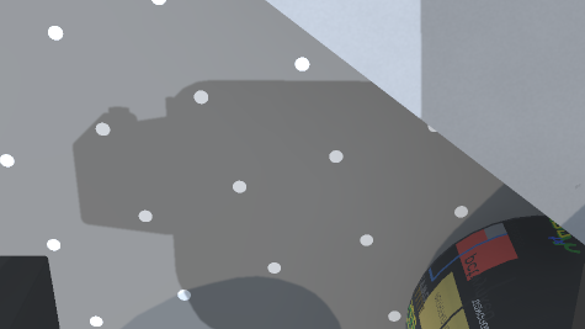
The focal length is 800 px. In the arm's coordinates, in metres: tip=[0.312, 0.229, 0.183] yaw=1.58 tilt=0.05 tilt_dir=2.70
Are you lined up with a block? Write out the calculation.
Block: pixel (482, 17)
Where the gripper would land: (311, 93)
Error right in the picture ≈ 0.033 m
Error up in the picture ≈ 0.028 m
Picture right, in the arm's axes = (cos(yaw), sin(yaw)) = (cos(1.58), sin(1.58)) = (-0.009, 1.000)
Picture up, in the arm's axes = (-sin(yaw), cos(yaw)) = (-1.000, -0.009)
Move = error right × picture right + error up × picture up = 0.033 × (-0.009, 1.000) + 0.028 × (-1.000, -0.009) = (-0.028, 0.033) m
Target = tip + move = (0.312, 0.229) + (-0.028, 0.033) = (0.284, 0.262) m
Length of the move = √((-0.028)² + 0.033²) = 0.043 m
Lined up (within 0.02 m)? 0.043 ≥ 0.02, so no
